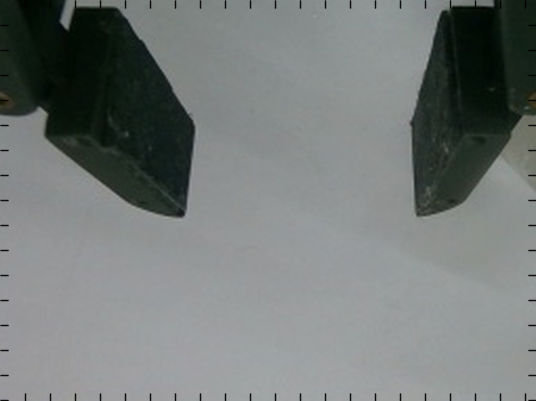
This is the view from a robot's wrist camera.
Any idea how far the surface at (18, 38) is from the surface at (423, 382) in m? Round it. 0.34 m
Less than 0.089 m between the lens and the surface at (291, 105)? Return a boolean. False
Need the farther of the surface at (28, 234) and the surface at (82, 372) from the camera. The surface at (82, 372)
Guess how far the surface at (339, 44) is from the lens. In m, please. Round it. 0.18 m
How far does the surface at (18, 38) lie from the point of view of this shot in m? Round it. 0.06 m
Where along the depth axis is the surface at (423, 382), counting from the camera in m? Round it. 0.32 m
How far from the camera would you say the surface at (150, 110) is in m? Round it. 0.09 m
